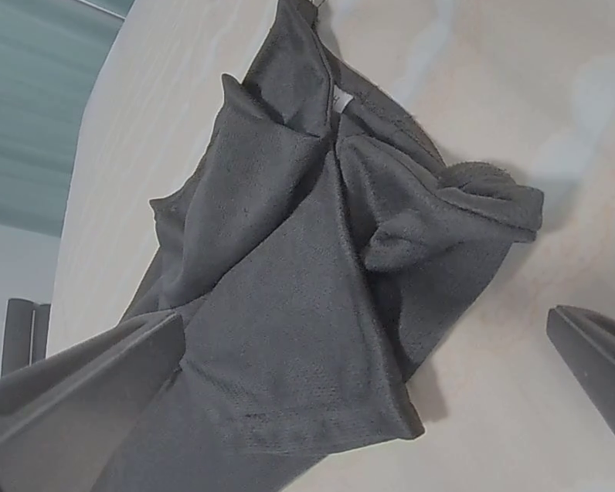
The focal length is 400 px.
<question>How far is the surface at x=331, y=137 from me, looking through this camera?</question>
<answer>16.6 centimetres</answer>
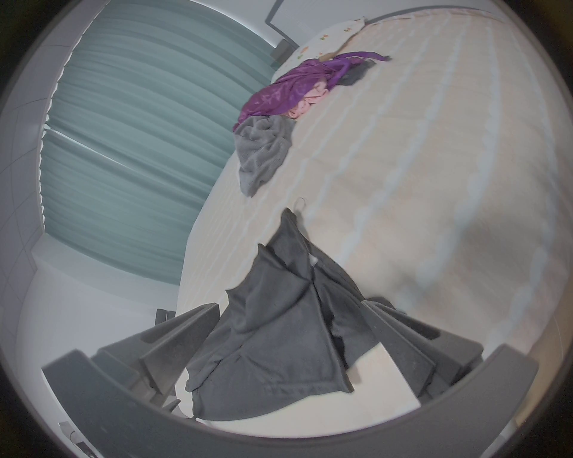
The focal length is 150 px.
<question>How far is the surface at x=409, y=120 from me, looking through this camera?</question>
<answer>13.3 centimetres</answer>
